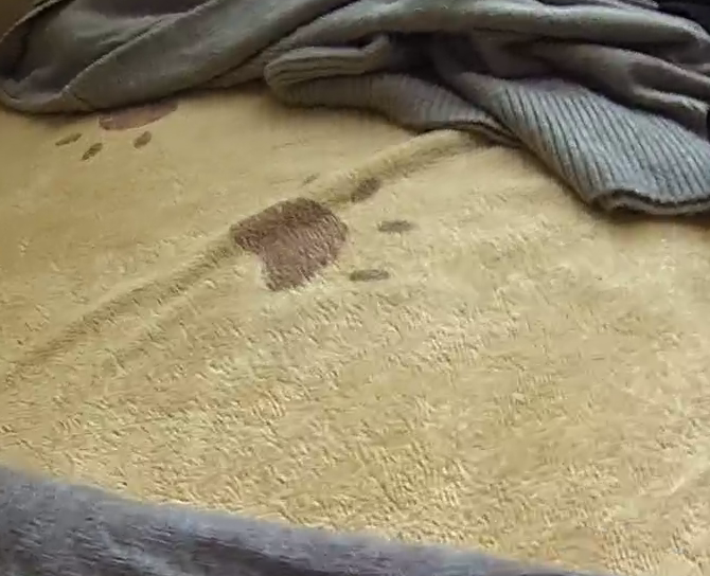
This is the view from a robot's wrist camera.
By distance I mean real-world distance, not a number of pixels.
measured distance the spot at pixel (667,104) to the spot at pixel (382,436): 193 mm
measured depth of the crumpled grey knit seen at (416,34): 270 mm
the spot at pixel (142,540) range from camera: 123 mm
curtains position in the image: no curtains in this image
